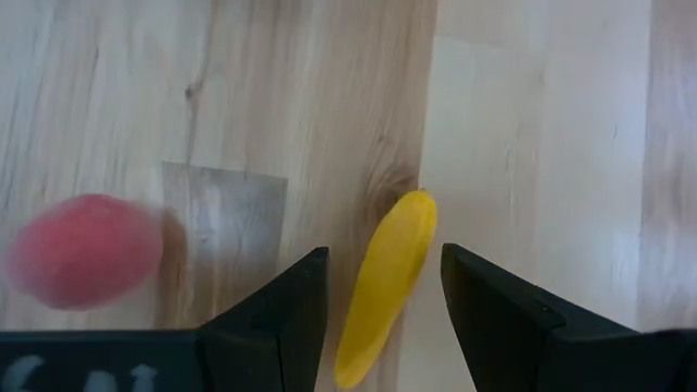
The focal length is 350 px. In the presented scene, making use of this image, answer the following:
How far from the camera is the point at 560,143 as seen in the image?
12.9cm

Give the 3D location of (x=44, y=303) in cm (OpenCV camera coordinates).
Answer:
(-7.5, 2.6, 8.6)

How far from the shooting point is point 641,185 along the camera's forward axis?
0.132m

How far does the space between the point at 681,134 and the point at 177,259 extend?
0.190 m

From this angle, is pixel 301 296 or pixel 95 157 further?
pixel 95 157

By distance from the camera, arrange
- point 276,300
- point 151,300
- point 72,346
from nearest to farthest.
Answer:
1. point 72,346
2. point 276,300
3. point 151,300

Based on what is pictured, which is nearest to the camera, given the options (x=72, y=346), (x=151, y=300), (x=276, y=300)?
(x=72, y=346)

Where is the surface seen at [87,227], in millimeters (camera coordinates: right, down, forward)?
(-65, 8, 88)

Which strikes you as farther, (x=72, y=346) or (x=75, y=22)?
(x=75, y=22)

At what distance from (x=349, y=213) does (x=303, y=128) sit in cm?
3.2

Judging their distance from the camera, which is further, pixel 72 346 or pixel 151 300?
pixel 151 300

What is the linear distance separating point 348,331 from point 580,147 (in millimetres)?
107

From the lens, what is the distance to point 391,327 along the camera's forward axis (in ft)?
0.383

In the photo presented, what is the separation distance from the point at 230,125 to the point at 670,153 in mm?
164

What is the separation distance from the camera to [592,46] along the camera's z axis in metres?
0.134

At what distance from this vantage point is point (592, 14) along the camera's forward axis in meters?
0.135

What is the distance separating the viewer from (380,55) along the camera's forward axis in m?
0.124

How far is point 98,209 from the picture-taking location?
0.092 metres

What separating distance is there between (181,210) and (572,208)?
136mm

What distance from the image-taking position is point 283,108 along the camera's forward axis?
118 millimetres

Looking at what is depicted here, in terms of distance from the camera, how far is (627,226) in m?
0.130

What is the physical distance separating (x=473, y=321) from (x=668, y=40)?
14.4 centimetres

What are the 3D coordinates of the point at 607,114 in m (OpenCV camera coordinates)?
(0.099, -0.031, 0.133)
